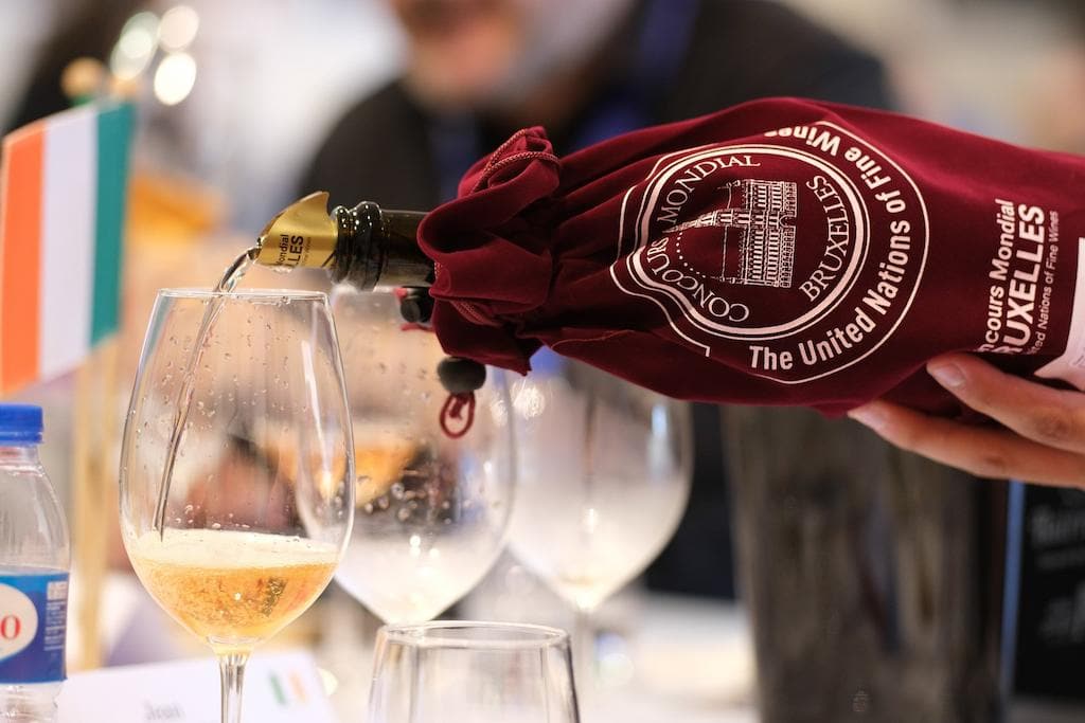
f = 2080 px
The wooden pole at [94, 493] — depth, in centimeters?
That's 98.7 centimeters.
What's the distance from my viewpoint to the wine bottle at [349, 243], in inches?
26.7 inches from the camera.
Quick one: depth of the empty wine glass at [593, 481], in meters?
It's about 0.922 meters away.
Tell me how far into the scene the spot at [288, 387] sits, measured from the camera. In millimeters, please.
About 688 millimeters from the camera.
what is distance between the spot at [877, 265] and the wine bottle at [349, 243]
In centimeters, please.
Looks like 17.3 centimeters.
